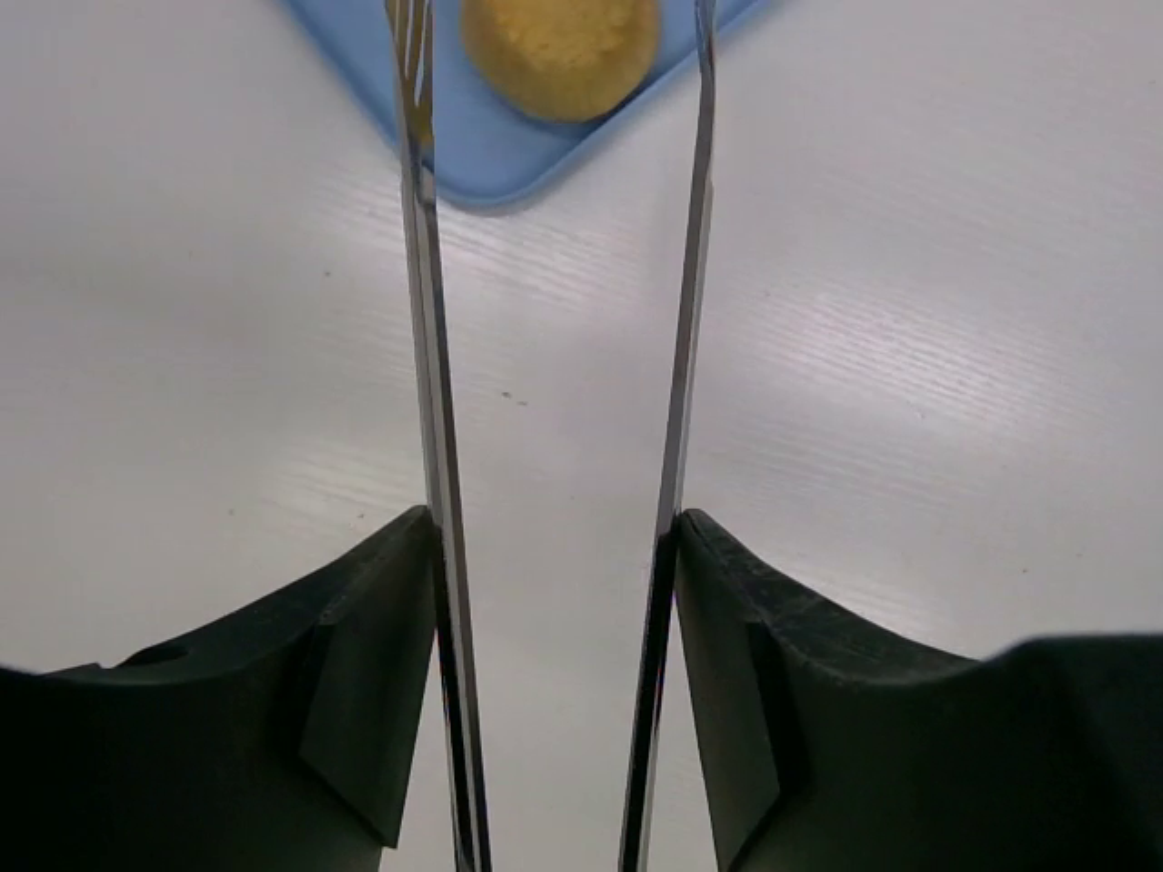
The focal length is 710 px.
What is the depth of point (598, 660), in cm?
29.5
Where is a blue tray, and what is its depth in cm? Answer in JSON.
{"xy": [498, 155], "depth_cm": 26.2}
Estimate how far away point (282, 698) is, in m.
0.07
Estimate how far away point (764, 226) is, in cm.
26.8
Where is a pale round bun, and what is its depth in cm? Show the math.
Pixel: (564, 59)
Opposite edges: (473, 60), (653, 60)
Size in pixels = 653 - 473 = 180 px
Real size ≈ 6.0 cm
Distance from the camera = focal length · real size / size in pixels = 710 · 6.0 / 180 = 23.7 cm
